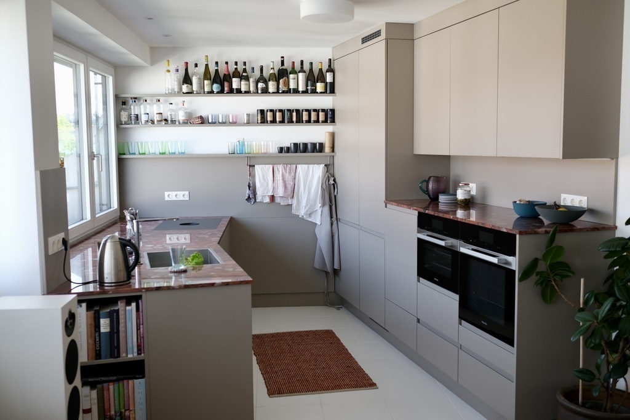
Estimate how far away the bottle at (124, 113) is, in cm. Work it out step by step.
Edges: (123, 99), (124, 124)
True span ≈ 24.0 cm
Apparent span = √((124 - 123)² + (124 - 99)²) = 25 px
Focal length ≈ 610 px
Depth = focal length × true span / apparent span = 610 × 24.0 / 25 = 585.6 cm
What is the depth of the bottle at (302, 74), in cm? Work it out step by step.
Edges: (302, 59), (302, 93)
True span ≈ 32.4 cm
Apparent span = 93 - 59 = 34 px
Depth = focal length × true span / apparent span = 610 × 32.4 / 34 = 581.3 cm
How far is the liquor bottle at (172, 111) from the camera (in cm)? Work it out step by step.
Edges: (171, 102), (172, 124)
True span ≈ 20.8 cm
Apparent span = √((172 - 171)² + (124 - 102)²) = 22 px
Depth = focal length × true span / apparent span = 610 × 20.8 / 22 = 576.7 cm
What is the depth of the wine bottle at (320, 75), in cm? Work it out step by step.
Edges: (320, 62), (321, 93)
True span ≈ 30.1 cm
Apparent span = √((321 - 320)² + (93 - 62)²) = 31 px
Depth = focal length × true span / apparent span = 610 × 30.1 / 31 = 592.3 cm
